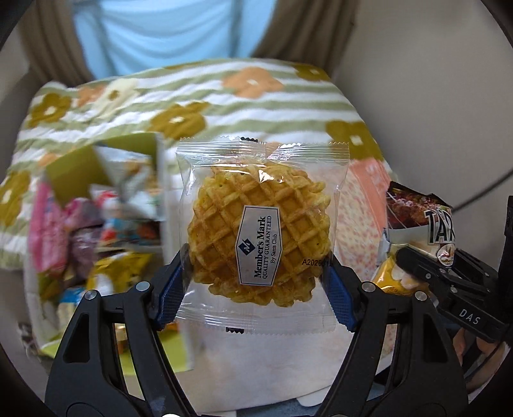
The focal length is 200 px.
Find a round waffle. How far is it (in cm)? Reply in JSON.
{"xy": [271, 184], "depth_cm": 10.6}
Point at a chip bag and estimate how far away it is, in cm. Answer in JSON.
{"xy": [407, 210], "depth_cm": 15.6}
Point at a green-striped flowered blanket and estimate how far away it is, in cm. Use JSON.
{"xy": [271, 100], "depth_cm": 81.5}
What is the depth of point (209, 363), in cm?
22.7
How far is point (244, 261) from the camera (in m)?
0.100
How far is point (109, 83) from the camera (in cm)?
74.9
